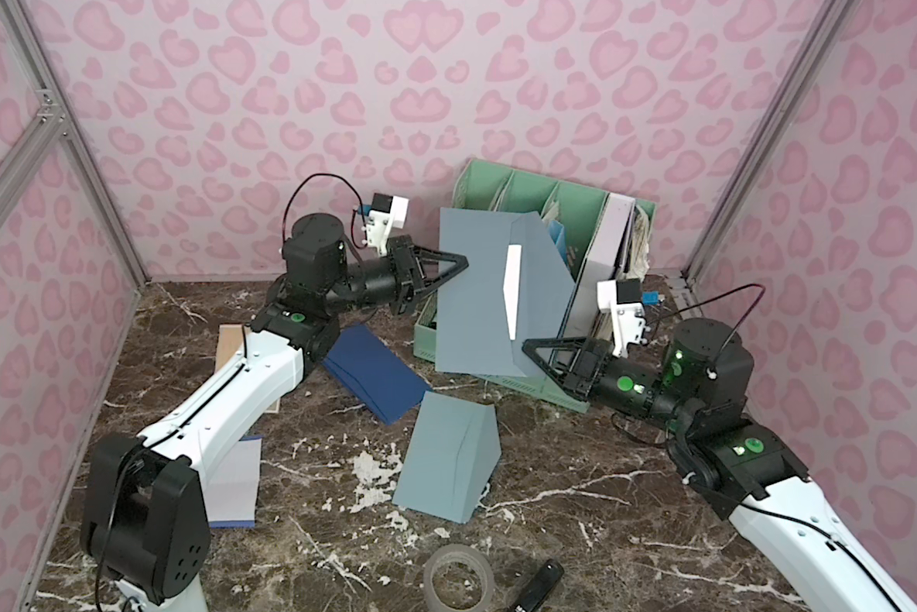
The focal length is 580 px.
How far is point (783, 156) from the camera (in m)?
1.002
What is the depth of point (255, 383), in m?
0.552
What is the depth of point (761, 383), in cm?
107.6
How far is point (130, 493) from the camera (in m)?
0.518
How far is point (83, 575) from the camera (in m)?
0.851
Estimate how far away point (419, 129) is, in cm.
102.9
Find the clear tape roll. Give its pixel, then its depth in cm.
(464, 552), 82.7 cm
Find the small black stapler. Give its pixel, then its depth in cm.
(534, 596), 79.6 cm
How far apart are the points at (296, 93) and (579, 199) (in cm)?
51.8
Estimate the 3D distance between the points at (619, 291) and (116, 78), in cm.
84.2
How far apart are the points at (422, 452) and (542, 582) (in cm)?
26.6
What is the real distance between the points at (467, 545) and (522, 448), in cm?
19.7
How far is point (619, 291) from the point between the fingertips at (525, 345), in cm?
12.2
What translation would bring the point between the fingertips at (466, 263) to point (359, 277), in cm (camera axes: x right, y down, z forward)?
-13.2, 2.2, -5.0
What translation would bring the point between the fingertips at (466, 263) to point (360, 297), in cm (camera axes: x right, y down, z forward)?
-13.0, 4.4, -4.6
